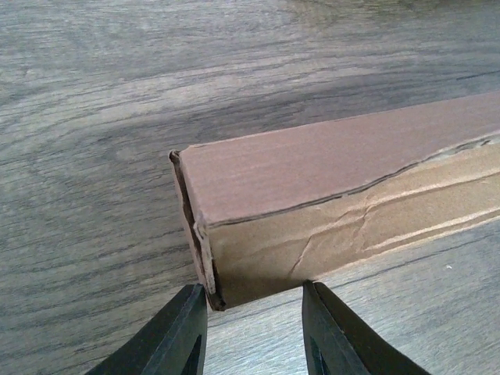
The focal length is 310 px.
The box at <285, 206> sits 3 cm from the gripper's fingertips.
